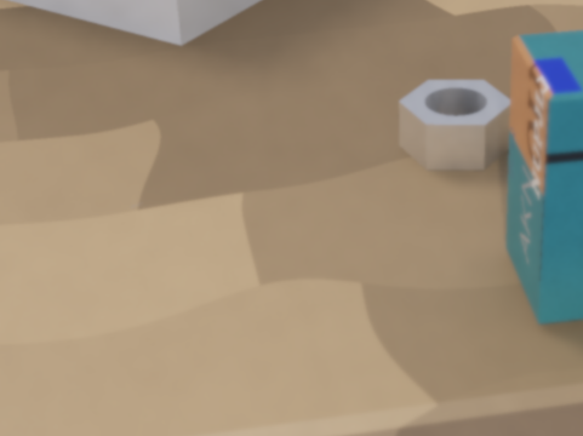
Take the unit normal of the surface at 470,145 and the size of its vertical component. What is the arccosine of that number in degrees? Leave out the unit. 90
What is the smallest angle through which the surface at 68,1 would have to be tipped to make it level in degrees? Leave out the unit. 90
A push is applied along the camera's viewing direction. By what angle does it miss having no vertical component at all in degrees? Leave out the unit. 32
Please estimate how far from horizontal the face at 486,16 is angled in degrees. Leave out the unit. 0
